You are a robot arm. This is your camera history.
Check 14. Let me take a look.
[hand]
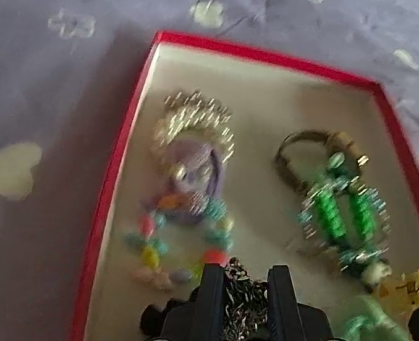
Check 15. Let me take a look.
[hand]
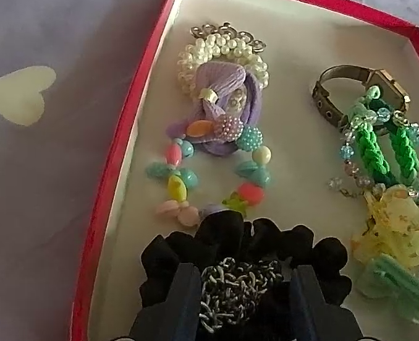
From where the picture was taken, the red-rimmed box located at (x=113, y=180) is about 148 millimeters away.
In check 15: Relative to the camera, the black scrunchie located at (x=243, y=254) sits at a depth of 147 millimeters.
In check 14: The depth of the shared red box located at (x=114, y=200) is 208 millimeters.
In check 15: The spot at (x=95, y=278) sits 127 millimeters from the camera.
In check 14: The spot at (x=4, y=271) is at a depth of 164 millimeters.
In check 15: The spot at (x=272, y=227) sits 157 millimeters from the camera.
